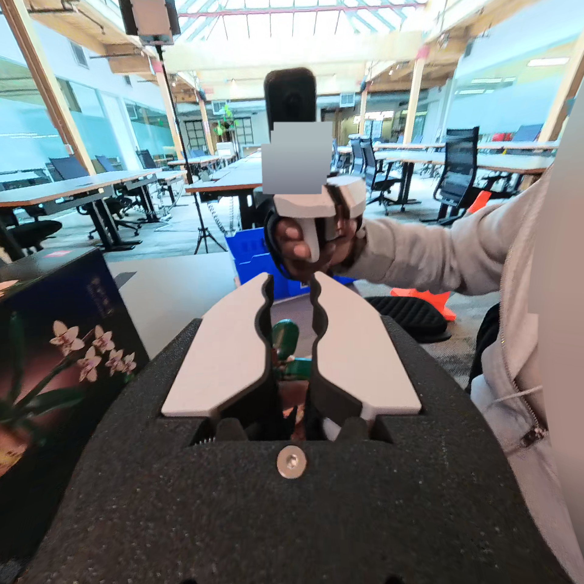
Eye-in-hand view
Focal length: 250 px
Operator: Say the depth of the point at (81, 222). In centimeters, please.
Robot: ~420.9 cm
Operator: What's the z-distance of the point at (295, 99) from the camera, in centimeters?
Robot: ~21.1 cm
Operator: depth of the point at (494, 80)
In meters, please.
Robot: ~4.677 m
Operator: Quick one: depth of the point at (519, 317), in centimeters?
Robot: ~24.5 cm
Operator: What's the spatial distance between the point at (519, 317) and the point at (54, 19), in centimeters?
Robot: ~780.1 cm
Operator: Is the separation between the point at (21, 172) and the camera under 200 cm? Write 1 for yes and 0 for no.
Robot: 0
